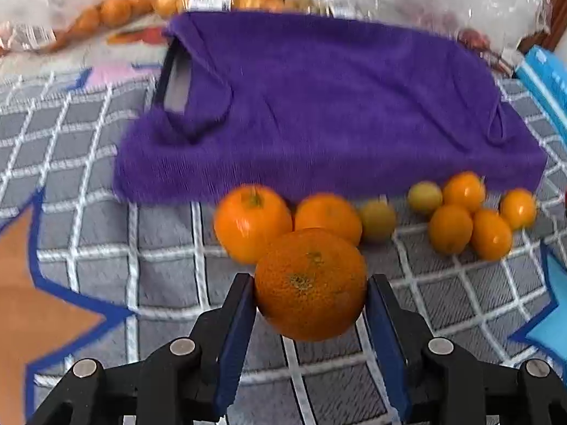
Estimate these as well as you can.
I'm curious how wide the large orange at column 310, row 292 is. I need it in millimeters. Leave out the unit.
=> 36
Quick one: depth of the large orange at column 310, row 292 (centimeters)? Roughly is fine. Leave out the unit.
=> 10
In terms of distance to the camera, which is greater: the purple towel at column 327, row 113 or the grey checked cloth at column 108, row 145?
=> purple towel
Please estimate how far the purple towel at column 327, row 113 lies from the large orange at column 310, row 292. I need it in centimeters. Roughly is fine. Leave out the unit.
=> 20
